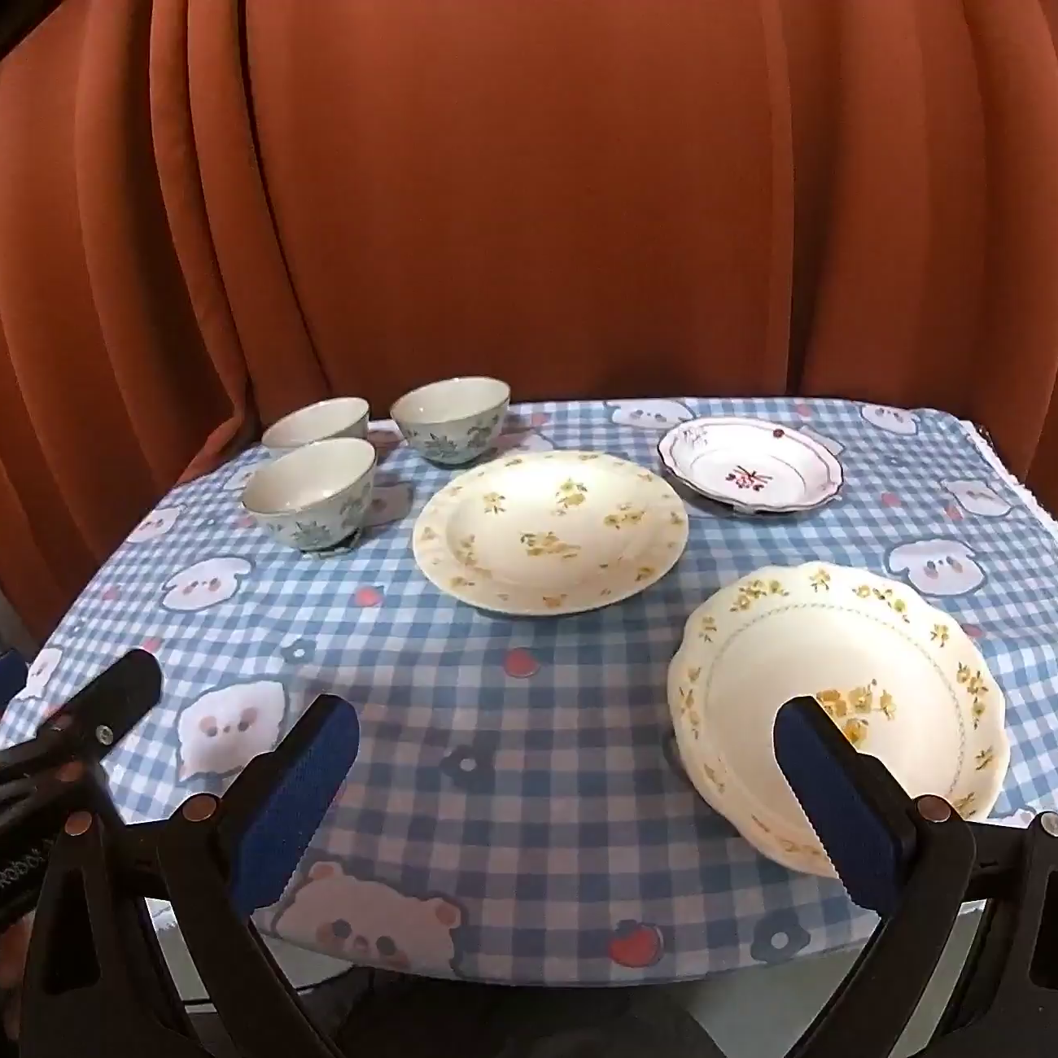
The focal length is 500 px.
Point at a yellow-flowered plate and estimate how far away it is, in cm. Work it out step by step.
Pixel: (539, 534)
Edge pixels: (413, 545), (687, 521)
Span in pixels = √((687 - 413)² + (545 - 521)²) = 275 px
Physical span ≈ 20.3 cm
Distance = focal length · physical span / span in pixels = 500 · 20.3 / 275 = 36.9 cm
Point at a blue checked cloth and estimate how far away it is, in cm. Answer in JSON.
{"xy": [517, 824], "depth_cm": 22.9}
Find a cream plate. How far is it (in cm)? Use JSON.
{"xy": [752, 465], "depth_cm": 47.9}
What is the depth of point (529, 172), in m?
0.426
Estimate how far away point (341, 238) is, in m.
0.465
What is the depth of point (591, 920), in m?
0.189
